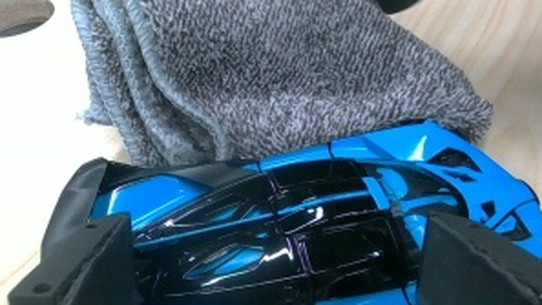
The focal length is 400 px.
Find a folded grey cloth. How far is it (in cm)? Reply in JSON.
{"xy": [263, 75], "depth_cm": 14.6}
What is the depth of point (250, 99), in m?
0.15
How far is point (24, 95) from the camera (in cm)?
19.2
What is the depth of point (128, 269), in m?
0.09
